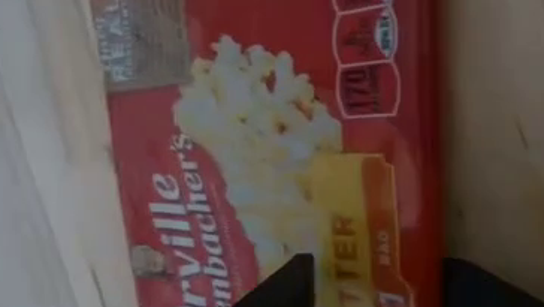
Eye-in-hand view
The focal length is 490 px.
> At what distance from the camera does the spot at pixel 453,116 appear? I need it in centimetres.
8.4cm
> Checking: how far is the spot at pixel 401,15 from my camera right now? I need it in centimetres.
8.2cm
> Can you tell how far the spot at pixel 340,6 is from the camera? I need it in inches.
3.5in
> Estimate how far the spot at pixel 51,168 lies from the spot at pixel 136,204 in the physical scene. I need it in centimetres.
6.6cm
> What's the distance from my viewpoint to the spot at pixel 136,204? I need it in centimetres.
13.2cm
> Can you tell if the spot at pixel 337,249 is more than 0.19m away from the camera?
Nope
